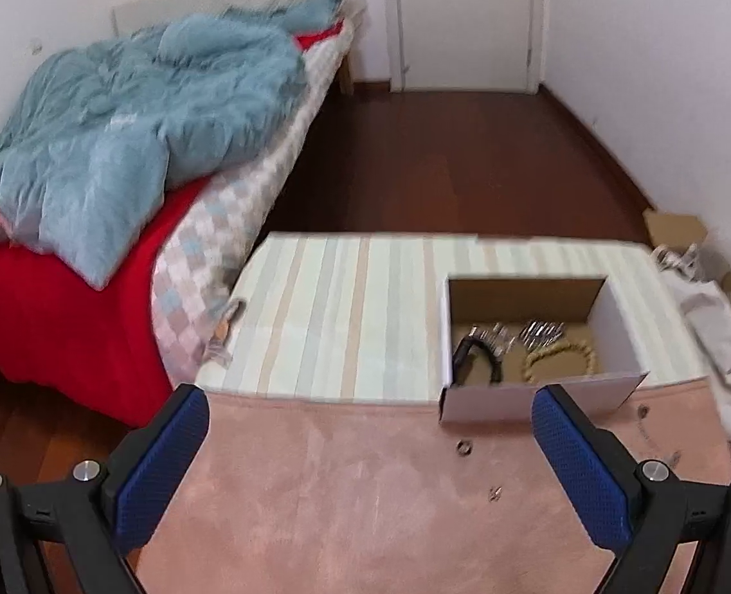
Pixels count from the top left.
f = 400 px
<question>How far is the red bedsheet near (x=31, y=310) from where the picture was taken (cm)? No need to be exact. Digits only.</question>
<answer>48</answer>
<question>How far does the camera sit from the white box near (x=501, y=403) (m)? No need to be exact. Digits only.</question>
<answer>0.31</answer>
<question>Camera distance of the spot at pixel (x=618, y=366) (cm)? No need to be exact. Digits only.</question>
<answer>32</answer>
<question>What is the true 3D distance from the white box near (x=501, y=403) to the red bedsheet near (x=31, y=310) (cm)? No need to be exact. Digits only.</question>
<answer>69</answer>
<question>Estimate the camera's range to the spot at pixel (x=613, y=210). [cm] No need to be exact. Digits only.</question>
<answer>126</answer>
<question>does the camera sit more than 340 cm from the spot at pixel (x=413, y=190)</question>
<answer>Nope</answer>
